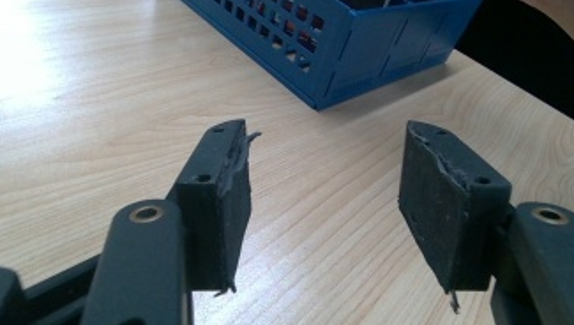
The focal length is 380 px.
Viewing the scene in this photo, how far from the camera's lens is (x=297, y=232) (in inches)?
9.07

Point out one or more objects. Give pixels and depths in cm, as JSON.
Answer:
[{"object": "rack", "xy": [370, 43], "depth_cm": 30.8}]

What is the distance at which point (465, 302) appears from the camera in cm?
22.3

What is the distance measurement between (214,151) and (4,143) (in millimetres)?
196

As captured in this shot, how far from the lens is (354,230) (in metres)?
0.24

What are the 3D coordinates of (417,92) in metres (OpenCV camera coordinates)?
(0.139, -0.074, 0.400)

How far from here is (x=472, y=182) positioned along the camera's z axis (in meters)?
0.08

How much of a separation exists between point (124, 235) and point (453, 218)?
0.07 metres

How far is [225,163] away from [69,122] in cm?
20.4

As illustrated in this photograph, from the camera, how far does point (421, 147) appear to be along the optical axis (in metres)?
0.10

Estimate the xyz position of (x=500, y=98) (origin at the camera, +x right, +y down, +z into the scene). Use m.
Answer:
(0.255, -0.077, 0.445)

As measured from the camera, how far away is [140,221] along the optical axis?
7.5cm

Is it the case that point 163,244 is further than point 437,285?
No

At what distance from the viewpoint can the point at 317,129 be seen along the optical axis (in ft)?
1.01

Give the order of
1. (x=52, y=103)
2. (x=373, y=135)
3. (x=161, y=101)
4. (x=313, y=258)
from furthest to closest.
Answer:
(x=373, y=135) → (x=161, y=101) → (x=52, y=103) → (x=313, y=258)

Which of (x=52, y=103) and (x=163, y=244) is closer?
(x=163, y=244)

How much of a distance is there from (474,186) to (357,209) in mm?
184

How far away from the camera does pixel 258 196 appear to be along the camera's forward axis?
0.24 meters
